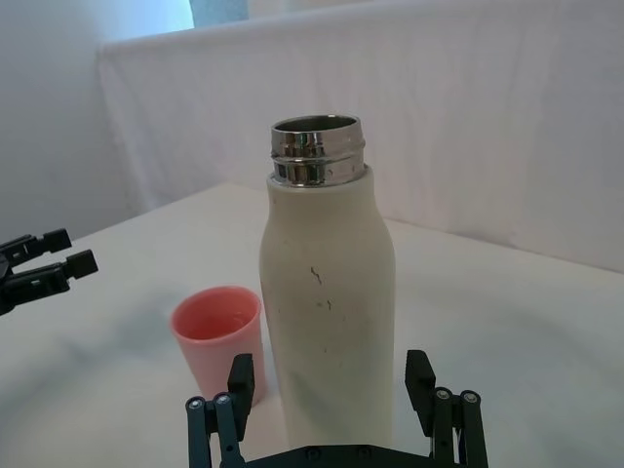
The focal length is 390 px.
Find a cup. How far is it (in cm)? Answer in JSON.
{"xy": [215, 322], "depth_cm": 32.1}
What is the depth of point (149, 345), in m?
0.385
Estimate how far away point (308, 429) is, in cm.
20.6
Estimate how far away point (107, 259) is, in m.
0.566
